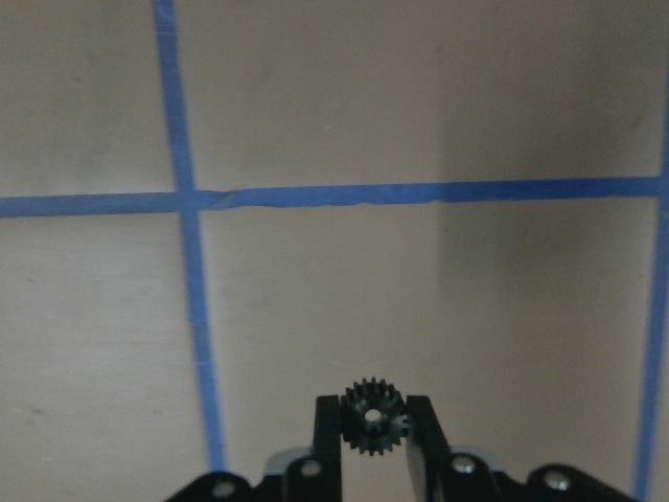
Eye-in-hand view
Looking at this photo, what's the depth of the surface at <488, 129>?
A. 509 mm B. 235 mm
B.

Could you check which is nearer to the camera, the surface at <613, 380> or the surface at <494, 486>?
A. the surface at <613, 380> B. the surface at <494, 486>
B.

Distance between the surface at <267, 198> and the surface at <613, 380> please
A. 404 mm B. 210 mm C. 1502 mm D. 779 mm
B.

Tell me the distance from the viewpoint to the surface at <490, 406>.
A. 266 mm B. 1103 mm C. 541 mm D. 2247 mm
A.

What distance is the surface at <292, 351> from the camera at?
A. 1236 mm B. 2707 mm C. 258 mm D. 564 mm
C.

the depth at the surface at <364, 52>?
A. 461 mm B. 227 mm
B.

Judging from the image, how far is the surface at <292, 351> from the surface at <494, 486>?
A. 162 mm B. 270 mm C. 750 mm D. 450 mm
A.

